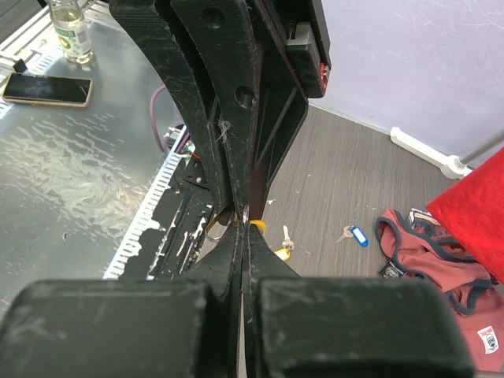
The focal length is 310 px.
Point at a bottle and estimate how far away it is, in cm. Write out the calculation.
Position in the image: (67, 15)
Opposite edges: (57, 34), (86, 26)
Span in the image = sqrt((86 - 57)^2 + (34 - 26)^2) = 30 px
True span: about 6.2 cm
Distance from the camera = focal length * true span / span in the image = 310 * 6.2 / 30 = 64.1 cm
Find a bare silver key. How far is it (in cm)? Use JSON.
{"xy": [347, 234], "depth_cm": 65.6}
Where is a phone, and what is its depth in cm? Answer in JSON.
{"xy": [25, 88], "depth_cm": 64.9}
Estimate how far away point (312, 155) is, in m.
0.739
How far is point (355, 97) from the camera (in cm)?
83.2
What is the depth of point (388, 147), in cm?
80.2
